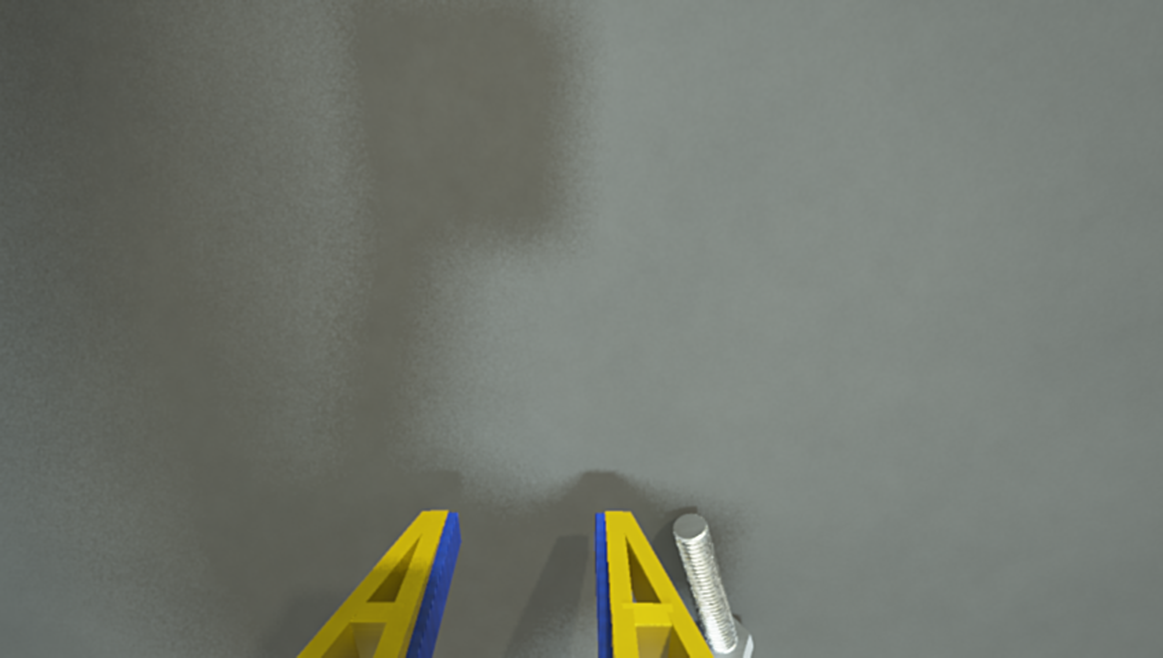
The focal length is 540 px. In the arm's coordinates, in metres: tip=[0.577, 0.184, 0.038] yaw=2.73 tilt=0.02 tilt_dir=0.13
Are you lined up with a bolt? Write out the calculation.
Bolt: pixel (709, 590)
Where the gripper would land: (534, 472)
Gap right in the image: about 0.041 m
Gap up in the image: about -0.026 m
Image right, in the arm's axes = (cos(yaw), sin(yaw)) = (cos(2.73), sin(2.73)) = (-0.916, 0.400)
Image up, in the arm's axes = (-sin(yaw), cos(yaw)) = (-0.400, -0.916)
Move = gap right * image right + gap up * image up = 0.041 * (-0.916, 0.400) + (-0.026) * (-0.400, -0.916) = (-0.027, 0.040) m
New position = tip + move = (0.577, 0.184) + (-0.027, 0.040) = (0.550, 0.224) m
Length of the move = sqrt((-0.027)^2 + 0.040^2) = 0.048 m
Lined up (within 0.02 m)? 0.048 >= 0.02, so no
